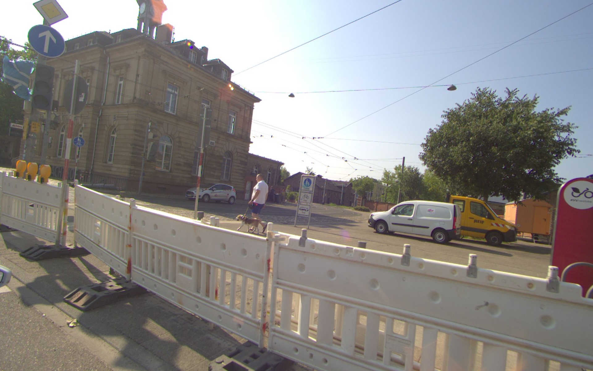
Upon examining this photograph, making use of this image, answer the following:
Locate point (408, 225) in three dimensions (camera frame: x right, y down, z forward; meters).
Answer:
(5.17, 1.41, 14.30)

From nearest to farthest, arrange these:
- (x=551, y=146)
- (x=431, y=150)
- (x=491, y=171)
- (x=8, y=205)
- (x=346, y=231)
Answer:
(x=8, y=205)
(x=346, y=231)
(x=551, y=146)
(x=491, y=171)
(x=431, y=150)

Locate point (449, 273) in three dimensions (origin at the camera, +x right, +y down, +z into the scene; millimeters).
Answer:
(3373, 1701, 6785)

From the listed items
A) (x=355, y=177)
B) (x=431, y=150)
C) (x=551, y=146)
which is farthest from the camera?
(x=355, y=177)

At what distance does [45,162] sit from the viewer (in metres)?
27.6

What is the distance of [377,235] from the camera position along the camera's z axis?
1387cm

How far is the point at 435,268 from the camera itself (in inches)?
284

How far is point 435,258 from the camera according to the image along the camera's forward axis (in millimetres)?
8950

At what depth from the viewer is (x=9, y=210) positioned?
5.59m

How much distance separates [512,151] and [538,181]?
2.82m

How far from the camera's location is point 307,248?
7.69 meters

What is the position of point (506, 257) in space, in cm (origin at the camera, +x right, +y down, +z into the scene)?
(783, 230, 1144)

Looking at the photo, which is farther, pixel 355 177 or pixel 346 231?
pixel 355 177

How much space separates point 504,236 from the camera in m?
15.6

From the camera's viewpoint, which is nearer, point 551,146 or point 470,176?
point 551,146

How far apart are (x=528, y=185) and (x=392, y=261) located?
14.3 meters

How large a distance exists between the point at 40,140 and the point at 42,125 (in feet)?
4.56

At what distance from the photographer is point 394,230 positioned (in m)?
14.7

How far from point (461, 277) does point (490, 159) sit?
12893mm

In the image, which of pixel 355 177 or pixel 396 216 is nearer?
pixel 396 216

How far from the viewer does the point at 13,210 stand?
5.61 meters

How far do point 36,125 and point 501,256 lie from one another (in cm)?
3979

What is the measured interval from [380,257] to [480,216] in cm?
1108
